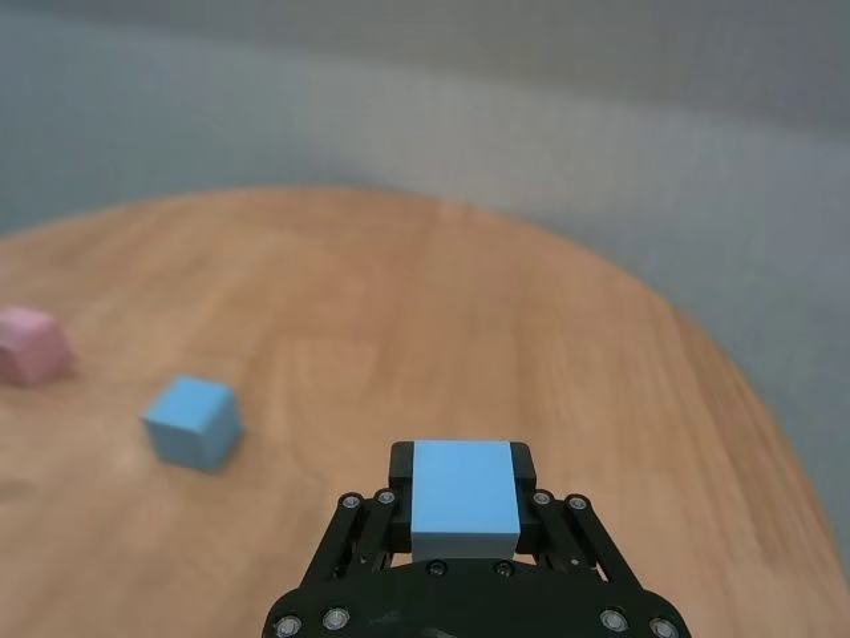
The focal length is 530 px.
Distance, the small matte light-blue cube at (193, 424) to the resting blue block at (465, 517)?
A: 15.5 cm B: 10.8 cm
-> A
Am I right that the small matte light-blue cube at (193, 424) is wider than 7 cm?
A: Yes B: No
-> B
what depth is the small matte light-blue cube at (193, 424) at
A: 15.9 cm B: 35.3 cm C: 52.7 cm D: 23.7 cm
-> D
please estimate depth for the pink block at (33, 346)
A: 14.4 cm B: 28.7 cm
-> B
